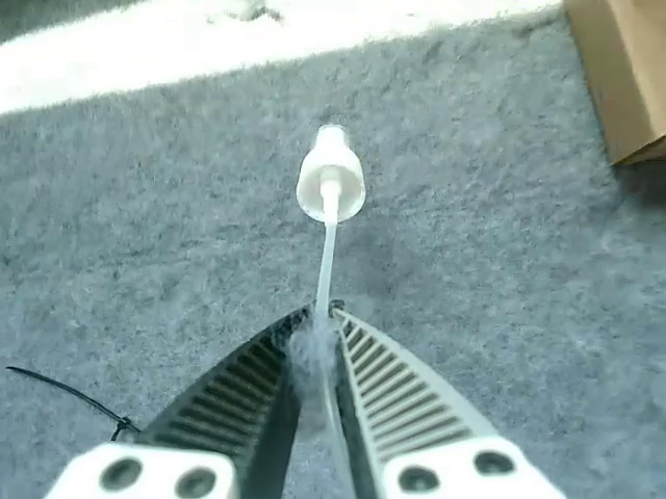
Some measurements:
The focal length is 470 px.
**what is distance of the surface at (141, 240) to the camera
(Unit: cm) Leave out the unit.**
24.5

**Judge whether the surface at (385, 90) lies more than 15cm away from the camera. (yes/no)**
Yes.

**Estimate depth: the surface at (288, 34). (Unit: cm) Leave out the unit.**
23.7

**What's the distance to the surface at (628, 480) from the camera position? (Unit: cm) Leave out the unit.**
19.5

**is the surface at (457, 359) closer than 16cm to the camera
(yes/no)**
No.

